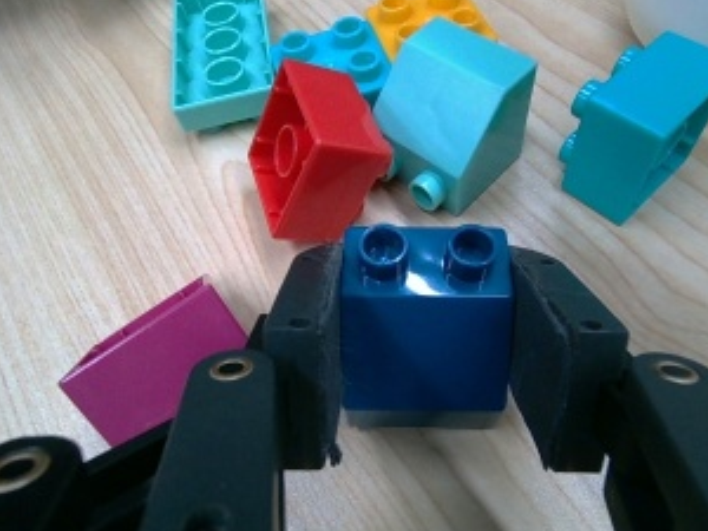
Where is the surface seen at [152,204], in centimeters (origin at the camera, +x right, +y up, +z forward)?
(-5.9, 1.8, 15.5)

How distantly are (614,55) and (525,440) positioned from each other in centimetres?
12.8

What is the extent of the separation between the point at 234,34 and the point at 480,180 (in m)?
0.100

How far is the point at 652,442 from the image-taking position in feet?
0.193

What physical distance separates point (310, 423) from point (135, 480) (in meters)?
0.024

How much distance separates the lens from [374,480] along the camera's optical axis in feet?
0.345

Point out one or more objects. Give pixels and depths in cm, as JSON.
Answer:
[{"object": "dark blue block", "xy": [425, 326], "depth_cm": 9.1}]

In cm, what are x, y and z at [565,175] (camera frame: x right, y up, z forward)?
(5.5, 2.3, 13.1)

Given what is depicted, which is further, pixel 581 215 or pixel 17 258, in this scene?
pixel 17 258

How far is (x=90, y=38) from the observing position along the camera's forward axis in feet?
0.678

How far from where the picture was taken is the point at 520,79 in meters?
0.116

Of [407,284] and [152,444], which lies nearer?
[152,444]

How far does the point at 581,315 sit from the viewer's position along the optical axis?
0.240 feet

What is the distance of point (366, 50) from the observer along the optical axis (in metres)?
0.142

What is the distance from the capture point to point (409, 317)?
0.297 ft

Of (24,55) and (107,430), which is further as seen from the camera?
(24,55)

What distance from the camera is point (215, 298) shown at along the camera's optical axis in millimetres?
98

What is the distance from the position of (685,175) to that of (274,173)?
4.35 inches
